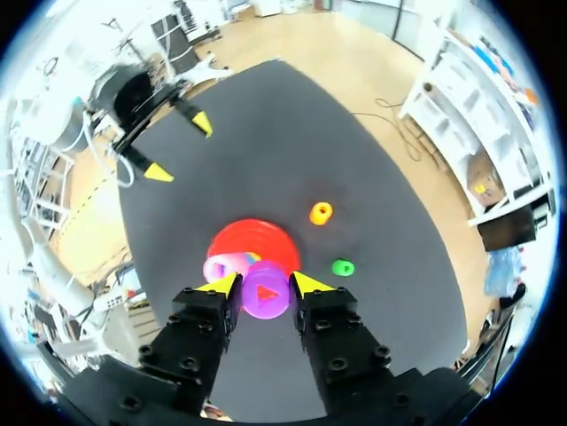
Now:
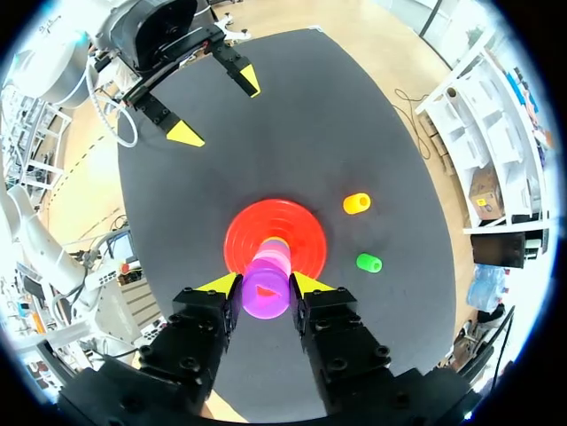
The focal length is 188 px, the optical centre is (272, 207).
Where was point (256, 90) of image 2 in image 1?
[208, 132]
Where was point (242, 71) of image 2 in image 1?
[194, 119]
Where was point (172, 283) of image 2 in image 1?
[168, 302]
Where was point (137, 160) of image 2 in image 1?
[134, 197]
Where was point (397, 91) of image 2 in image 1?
[378, 101]
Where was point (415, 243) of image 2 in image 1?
[395, 242]
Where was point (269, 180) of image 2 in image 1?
[241, 204]
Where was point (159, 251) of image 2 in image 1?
[156, 274]
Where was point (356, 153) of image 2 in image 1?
[318, 167]
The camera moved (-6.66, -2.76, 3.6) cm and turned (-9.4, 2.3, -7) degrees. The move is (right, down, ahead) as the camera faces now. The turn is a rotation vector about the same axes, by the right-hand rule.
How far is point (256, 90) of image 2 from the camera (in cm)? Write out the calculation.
In image 1: (208, 132)
Lens distortion: too large to triangulate
Depth by eye ≈ 18.5 cm
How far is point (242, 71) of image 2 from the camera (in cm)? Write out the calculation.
In image 1: (194, 119)
Lens distortion: too large to triangulate
Depth by eye ≈ 16.8 cm
